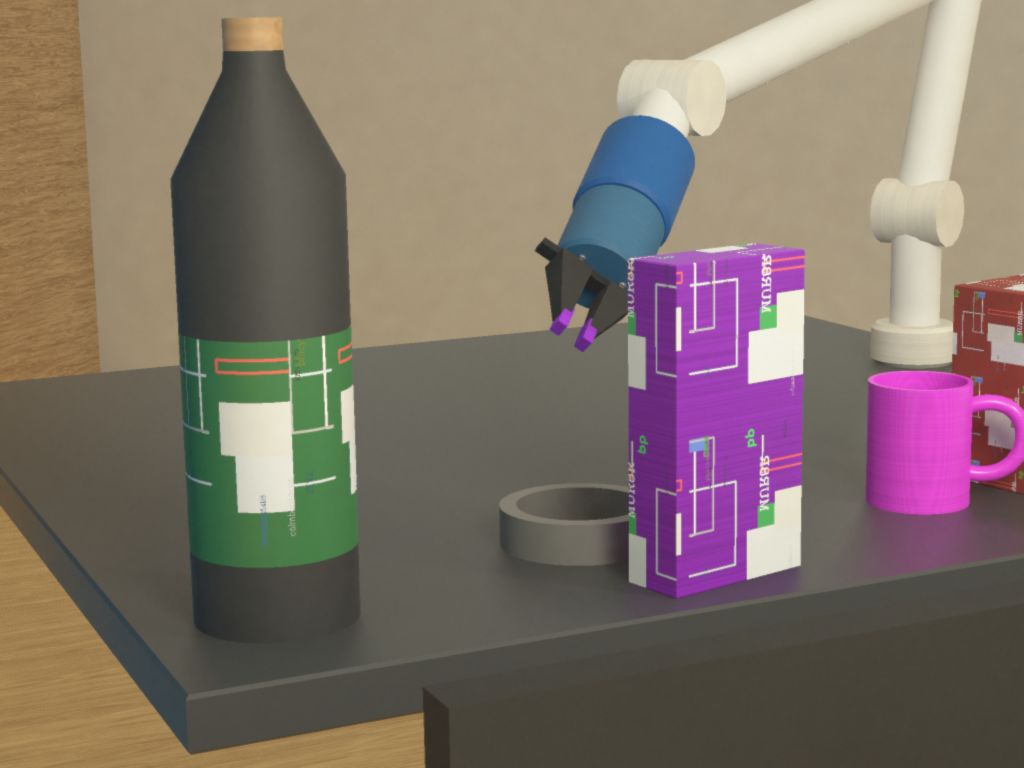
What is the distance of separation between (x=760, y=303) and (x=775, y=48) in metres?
0.510

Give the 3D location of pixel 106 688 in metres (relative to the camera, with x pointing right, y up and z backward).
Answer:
(-0.659, -0.495, -3.030)

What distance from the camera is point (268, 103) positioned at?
0.913 meters

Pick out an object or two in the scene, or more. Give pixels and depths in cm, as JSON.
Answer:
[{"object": "box", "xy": [714, 416], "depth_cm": 100.1}, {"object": "bottle", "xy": [265, 356], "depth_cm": 91.7}]

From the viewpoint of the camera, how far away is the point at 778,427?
1032 mm

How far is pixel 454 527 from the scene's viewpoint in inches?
45.33

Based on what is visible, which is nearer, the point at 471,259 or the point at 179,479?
the point at 179,479

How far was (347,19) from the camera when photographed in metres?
4.942

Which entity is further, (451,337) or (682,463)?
(451,337)

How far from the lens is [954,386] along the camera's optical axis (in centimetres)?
119.6

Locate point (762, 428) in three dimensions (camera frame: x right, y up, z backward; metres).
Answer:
(0.138, -0.024, -1.024)

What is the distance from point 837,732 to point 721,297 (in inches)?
16.65

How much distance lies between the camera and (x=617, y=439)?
1378 millimetres

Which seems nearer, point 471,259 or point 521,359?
point 521,359

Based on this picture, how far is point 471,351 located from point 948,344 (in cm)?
43.4

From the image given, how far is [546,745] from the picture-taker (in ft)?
1.814

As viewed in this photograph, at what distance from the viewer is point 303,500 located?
93.6cm

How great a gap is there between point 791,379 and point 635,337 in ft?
0.315
